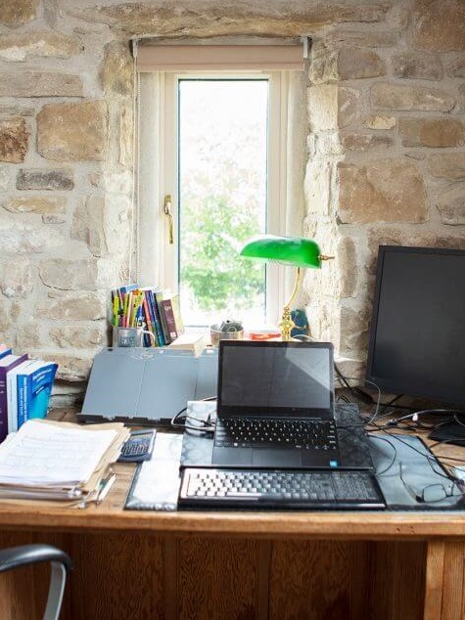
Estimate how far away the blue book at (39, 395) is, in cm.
191.5
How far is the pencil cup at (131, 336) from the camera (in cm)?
216.6
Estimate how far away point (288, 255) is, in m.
1.787
